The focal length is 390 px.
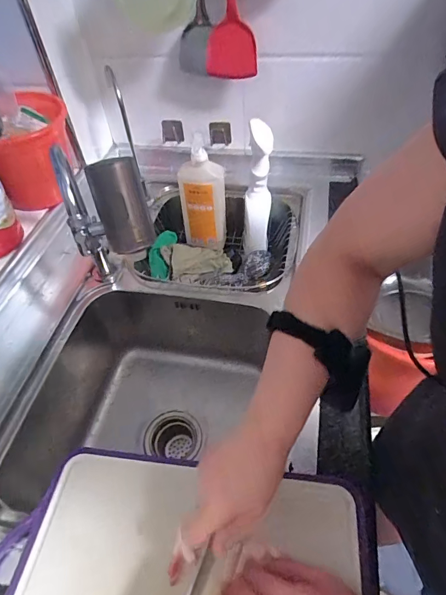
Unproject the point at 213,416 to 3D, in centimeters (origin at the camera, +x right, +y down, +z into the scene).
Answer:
(-1.8, 21.9, 72.4)

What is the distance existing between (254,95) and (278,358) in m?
0.485

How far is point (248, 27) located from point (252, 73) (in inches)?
3.13

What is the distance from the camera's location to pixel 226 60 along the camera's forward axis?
0.575 meters

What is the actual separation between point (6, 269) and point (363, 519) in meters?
0.591

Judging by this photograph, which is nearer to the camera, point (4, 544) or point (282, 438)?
point (282, 438)

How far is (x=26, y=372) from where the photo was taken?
583 millimetres

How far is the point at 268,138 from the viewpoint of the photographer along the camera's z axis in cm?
61.6

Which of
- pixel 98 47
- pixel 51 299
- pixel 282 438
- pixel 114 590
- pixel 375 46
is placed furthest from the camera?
pixel 51 299

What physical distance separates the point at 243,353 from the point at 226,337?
1.74 inches

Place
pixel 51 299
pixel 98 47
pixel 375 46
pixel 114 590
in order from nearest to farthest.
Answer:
pixel 114 590 → pixel 375 46 → pixel 98 47 → pixel 51 299

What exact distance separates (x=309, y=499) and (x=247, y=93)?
23.75 inches

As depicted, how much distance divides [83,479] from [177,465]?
11.3 centimetres

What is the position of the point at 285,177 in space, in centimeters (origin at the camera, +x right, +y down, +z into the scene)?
(12.8, -24.5, 79.9)

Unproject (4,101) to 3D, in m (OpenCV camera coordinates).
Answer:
(-0.314, -0.282, 0.563)

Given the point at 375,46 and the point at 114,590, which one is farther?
the point at 375,46

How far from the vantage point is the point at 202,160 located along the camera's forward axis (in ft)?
2.195

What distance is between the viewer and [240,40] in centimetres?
55.6

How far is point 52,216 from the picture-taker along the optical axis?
64.5 centimetres

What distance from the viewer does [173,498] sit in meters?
0.461

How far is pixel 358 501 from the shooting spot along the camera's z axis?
44.2 cm

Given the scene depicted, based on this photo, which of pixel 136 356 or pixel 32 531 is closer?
pixel 32 531

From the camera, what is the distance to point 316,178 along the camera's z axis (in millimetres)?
782
